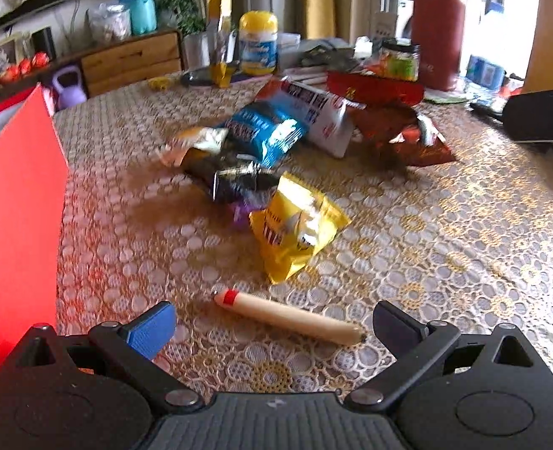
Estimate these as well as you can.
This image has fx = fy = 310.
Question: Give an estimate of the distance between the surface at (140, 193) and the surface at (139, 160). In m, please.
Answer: ~0.061 metres

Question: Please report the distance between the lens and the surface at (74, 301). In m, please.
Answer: It's about 0.170 metres away.

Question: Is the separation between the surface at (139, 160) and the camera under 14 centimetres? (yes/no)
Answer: No

